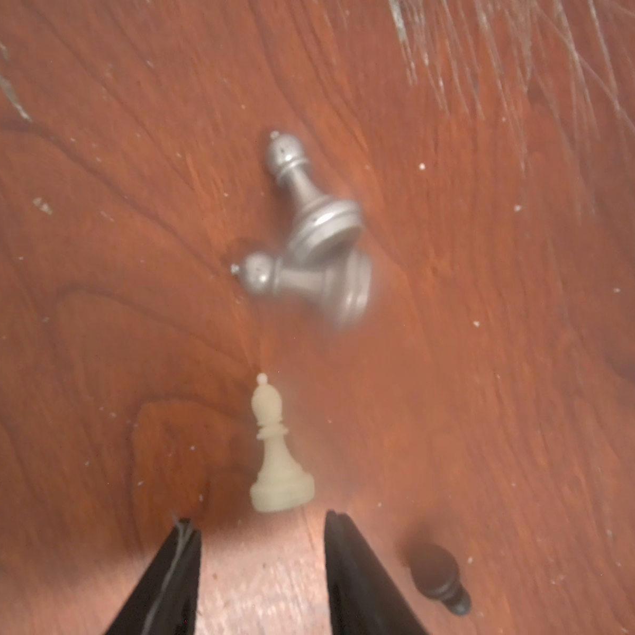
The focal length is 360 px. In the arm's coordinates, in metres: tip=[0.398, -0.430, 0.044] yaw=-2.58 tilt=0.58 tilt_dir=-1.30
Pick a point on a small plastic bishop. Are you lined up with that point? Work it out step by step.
Small plastic bishop: at (274, 451)
Where the gripper would land: (259, 502)
Offset right in the picture ≈ 0.006 m
Offset up in the picture ≈ 0.013 m
Picture right, in the arm's axes = (cos(yaw), sin(yaw)) = (cos(-2.58), sin(-2.58)) = (-0.846, -0.533)
Picture up, in the arm's axes = (-sin(yaw), cos(yaw)) = (0.533, -0.846)
Move = offset right × picture right + offset up × picture up = 0.006 × (-0.846, -0.533) + 0.013 × (0.533, -0.846) = (0.002, -0.014) m
Goal = tip + move = (0.398, -0.430) + (0.002, -0.014) = (0.400, -0.444) m
Length of the move = √(0.002² + (-0.014)²) = 0.014 m
Lined up (within 0.02 m)? 0.014 < 0.02, so yes
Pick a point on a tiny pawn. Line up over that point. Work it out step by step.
Tiny pawn: at (438, 578)
Where the gripper would land: (259, 502)
Offset right in the picture ≈ 0.068 m
Offset up in the picture ≈ -0.035 m
Picture right, in the arm's axes = (cos(yaw), sin(yaw)) = (cos(-2.58), sin(-2.58)) = (-0.846, -0.533)
Picture up, in the arm's axes = (-sin(yaw), cos(yaw)) = (0.533, -0.846)
Move = offset right × picture right + offset up × picture up = 0.068 × (-0.846, -0.533) + (-0.035) × (0.533, -0.846) = (-0.076, -0.007) m
Goal = tip + move = (0.398, -0.430) + (-0.076, -0.007) = (0.322, -0.437) m
Length of the move = √((-0.076)² + (-0.007)²) = 0.076 m
Lined up before moving (within 0.02 m)? 0.076 ≥ 0.02, so no
